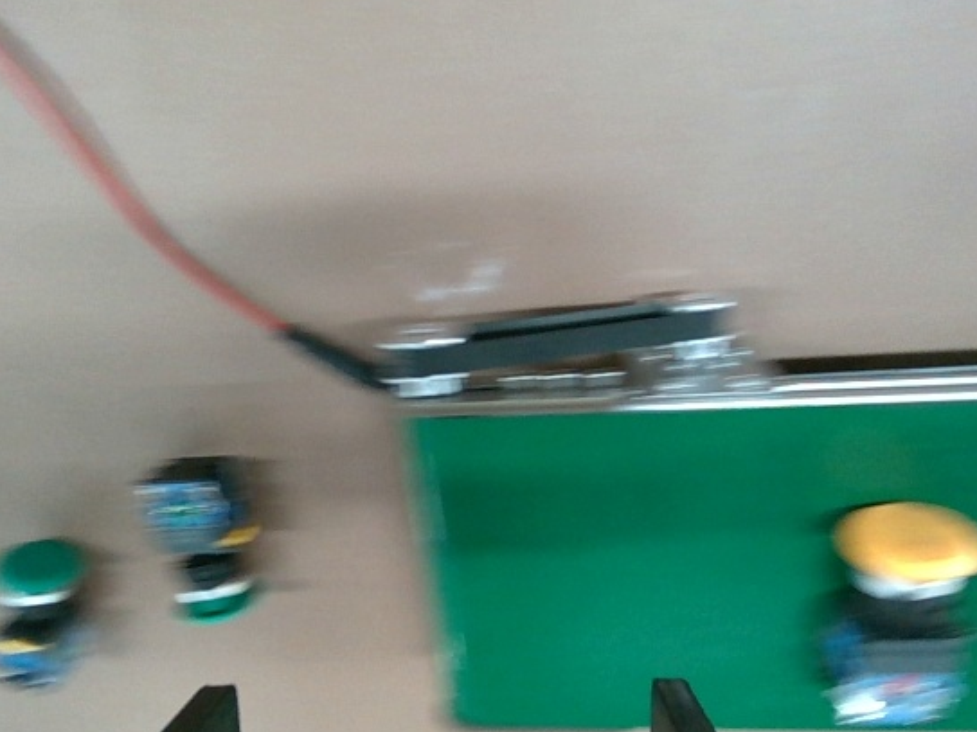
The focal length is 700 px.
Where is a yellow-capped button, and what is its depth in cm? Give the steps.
Position in the image: (905, 542)
Endpoints: (909, 582), (920, 503)
Apparent size = √((920 - 909)² + (582 - 503)²) = 80 px
Real size ≈ 2.8 cm
Depth = focal length × real size / apparent size = 700 × 2.8 / 80 = 24.5 cm
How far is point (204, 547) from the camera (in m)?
0.331
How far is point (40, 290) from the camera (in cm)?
31.3
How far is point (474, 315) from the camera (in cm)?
30.0
